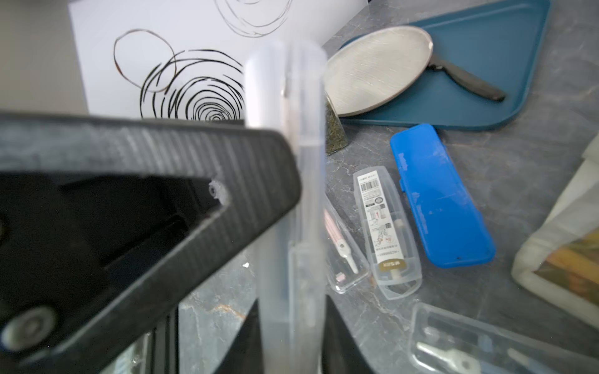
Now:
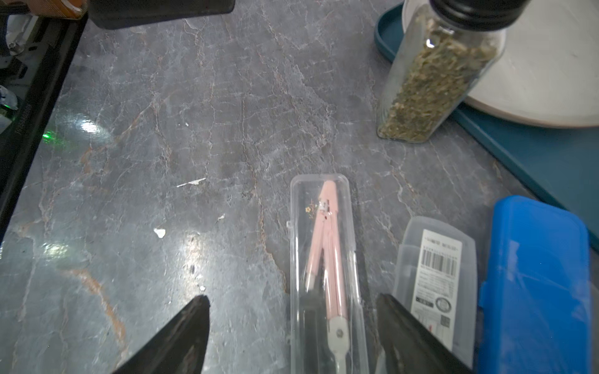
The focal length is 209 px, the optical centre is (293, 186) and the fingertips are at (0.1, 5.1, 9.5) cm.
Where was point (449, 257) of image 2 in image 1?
[373, 180]
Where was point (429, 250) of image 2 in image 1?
[363, 183]
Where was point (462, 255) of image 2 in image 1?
[379, 175]
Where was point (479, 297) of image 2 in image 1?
[399, 187]
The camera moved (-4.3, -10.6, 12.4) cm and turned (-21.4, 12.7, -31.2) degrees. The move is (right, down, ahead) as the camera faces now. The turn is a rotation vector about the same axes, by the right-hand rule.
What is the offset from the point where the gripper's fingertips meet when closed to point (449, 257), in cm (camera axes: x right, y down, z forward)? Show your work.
Same point in image 1: (373, 180)
Lens distortion: small
Without the rotation = (373, 180) rotated by (21.4, -12.7, 31.2) degrees = (340, 135)
Disparity in y = 135 - 257 = -122 px
Pixels from centre = 135 - 186 = -51 px
Depth = (focal length * move down - pixels from centre * move ahead) / disparity = (209 * (-10.6) - (-51) * 12.4) / (-122) = (-2215.4 - (-632.4)) / (-122) = -1583 / (-122) = 13.0 cm
Right of the camera ≈ 9.8 cm
Down from the camera ≈ 4.2 cm
Offset = (right, down, depth) - fingertips = (9.8, 4.2, 13.0) - (0.1, 5.1, 9.5) = (9.7, -0.9, 3.5) cm
Between the fingers? no
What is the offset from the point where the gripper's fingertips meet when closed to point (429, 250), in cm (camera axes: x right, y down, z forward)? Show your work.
Same point in image 1: (363, 183)
Lens distortion: small
Without the rotation = (363, 183) rotated by (21.4, -12.7, 31.2) degrees = (331, 132)
Disparity in y = 132 - 250 = -118 px
Pixels from centre = 132 - 186 = -54 px
Depth = (focal length * move down - pixels from centre * move ahead) / disparity = (209 * (-10.6) - (-54) * 12.4) / (-118) = (-2215.4 - (-669.6)) / (-118) = -1545.8 / (-118) = 13.1 cm
Right of the camera ≈ 8.6 cm
Down from the camera ≈ 3.7 cm
Offset = (right, down, depth) - fingertips = (8.6, 3.7, 13.1) - (0.1, 5.1, 9.5) = (8.5, -1.4, 3.6) cm
Between the fingers? no
